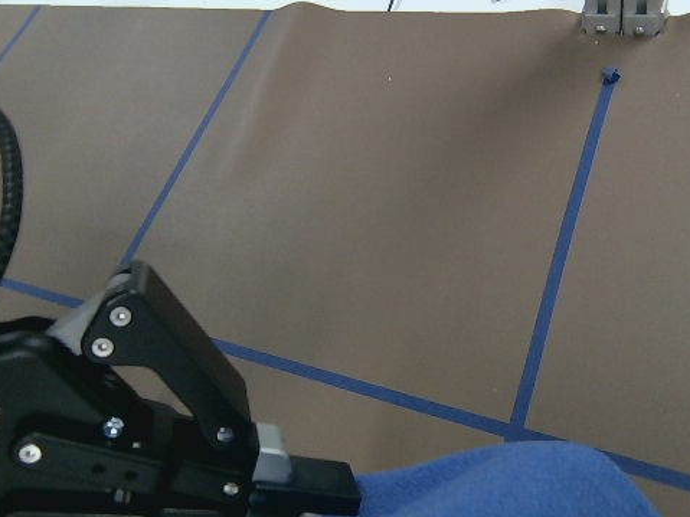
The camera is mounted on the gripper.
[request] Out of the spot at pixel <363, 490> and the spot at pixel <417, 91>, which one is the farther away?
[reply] spot at pixel <417, 91>
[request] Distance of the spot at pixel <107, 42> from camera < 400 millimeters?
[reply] No
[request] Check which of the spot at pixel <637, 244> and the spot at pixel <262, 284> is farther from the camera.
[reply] spot at pixel <262, 284>
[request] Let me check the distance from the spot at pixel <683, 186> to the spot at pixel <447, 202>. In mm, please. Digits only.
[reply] 185
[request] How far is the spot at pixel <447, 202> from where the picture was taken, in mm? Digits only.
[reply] 573
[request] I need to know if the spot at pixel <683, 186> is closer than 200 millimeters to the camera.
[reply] No
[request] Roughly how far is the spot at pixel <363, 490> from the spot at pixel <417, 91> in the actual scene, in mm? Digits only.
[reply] 502
